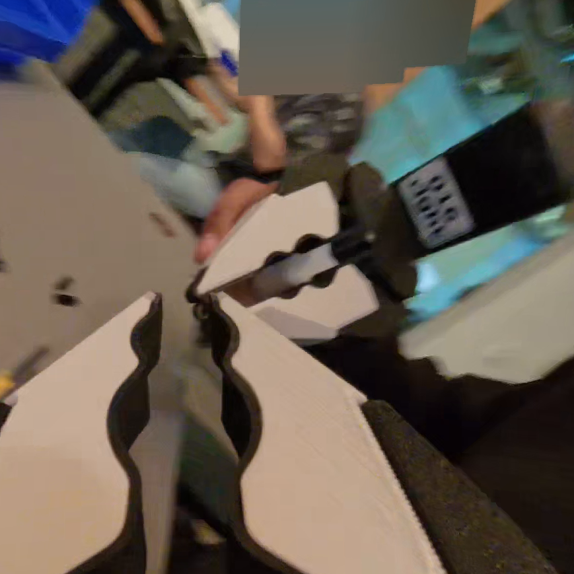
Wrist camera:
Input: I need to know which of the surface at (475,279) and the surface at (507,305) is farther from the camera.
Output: the surface at (475,279)
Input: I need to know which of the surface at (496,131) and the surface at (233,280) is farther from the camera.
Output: the surface at (496,131)
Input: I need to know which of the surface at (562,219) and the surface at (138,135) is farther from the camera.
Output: the surface at (562,219)
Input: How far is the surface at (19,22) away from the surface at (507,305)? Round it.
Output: about 3.0 meters
